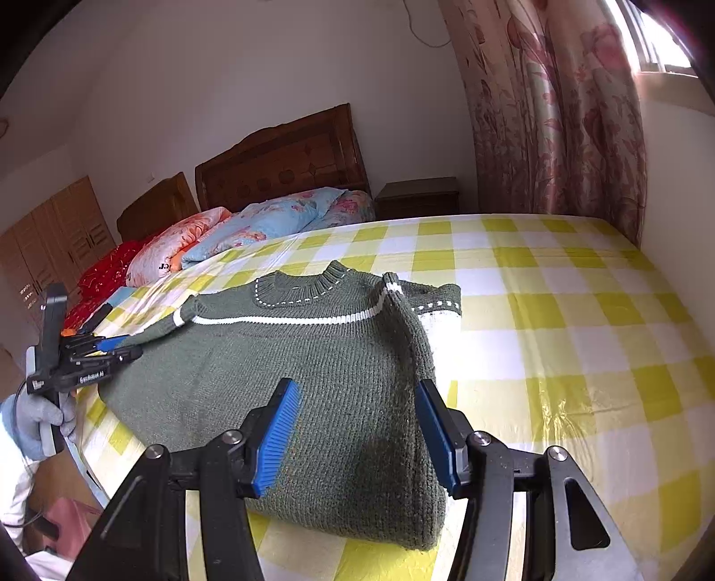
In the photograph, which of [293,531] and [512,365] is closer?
[293,531]

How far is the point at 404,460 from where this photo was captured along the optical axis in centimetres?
13.0

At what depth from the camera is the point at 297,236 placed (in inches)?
21.40

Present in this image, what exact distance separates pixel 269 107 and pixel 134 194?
205.3 cm

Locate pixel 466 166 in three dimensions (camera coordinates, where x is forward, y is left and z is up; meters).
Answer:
(1.406, -0.672, 0.878)

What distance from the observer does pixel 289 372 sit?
218 millimetres

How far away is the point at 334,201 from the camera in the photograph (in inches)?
56.26

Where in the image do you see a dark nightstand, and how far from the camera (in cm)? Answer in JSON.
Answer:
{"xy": [418, 197], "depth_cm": 134.2}

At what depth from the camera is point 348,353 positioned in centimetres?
22.0

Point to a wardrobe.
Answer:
(54, 237)

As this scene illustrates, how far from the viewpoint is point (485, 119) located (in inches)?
34.19

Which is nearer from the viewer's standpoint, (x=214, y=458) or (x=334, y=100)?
(x=214, y=458)

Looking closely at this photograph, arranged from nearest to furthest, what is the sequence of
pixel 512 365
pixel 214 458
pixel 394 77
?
1. pixel 214 458
2. pixel 512 365
3. pixel 394 77

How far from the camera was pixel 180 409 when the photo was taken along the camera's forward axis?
207mm

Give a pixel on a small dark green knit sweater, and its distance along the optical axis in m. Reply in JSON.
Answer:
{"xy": [313, 358], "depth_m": 0.226}

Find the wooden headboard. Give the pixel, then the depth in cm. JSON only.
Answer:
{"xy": [282, 157], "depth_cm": 159.2}

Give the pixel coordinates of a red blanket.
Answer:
(107, 268)

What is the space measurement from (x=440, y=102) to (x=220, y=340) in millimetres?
1662

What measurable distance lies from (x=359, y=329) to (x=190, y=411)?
0.175 m

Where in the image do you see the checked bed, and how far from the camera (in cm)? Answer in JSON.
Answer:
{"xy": [559, 358], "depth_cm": 17.7}

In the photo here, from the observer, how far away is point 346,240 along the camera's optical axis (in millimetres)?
460

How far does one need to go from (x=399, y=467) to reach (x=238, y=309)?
11.05 inches

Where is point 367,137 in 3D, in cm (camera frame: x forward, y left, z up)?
(147.4, -6.9, 108.4)
